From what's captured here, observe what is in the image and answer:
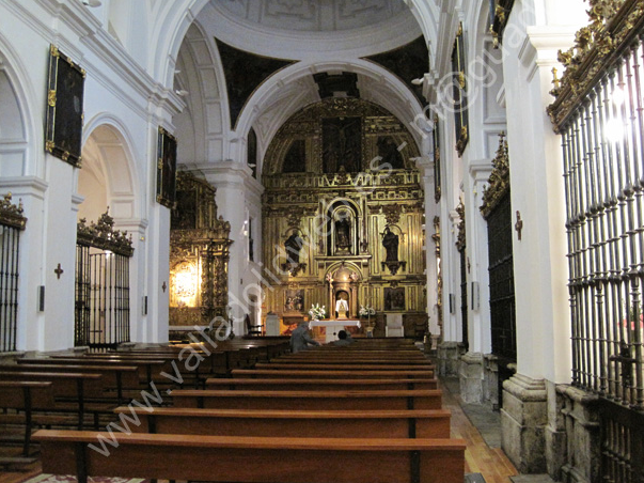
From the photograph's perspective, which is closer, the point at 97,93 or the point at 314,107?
the point at 97,93

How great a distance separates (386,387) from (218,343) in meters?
9.18

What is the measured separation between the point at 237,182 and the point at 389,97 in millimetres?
7182

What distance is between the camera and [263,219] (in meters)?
27.0

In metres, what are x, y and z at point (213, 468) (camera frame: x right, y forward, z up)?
(-0.52, 3.00, -1.07)

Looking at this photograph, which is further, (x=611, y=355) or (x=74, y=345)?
(x=74, y=345)

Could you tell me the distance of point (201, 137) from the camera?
73.5 feet

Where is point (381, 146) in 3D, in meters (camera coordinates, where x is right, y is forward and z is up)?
(2.53, 26.83, 4.00)

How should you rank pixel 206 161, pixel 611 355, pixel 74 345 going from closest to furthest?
1. pixel 611 355
2. pixel 74 345
3. pixel 206 161

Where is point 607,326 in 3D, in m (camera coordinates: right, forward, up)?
(1.86, 4.13, -0.55)

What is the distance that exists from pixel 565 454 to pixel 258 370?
122 inches

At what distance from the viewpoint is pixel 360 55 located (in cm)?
2259

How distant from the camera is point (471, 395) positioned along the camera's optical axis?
30.4 feet

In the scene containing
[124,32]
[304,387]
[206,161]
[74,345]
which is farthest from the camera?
[206,161]

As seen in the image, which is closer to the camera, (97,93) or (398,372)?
(398,372)

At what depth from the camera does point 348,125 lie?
88.9 feet

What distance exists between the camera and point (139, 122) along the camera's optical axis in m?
14.6

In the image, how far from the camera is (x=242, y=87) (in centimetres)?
2241

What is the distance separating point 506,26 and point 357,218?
2055cm

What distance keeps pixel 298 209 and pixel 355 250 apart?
295 cm

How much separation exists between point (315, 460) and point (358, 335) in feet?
73.5

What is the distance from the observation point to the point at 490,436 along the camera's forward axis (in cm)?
677

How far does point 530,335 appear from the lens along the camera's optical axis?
5.40m
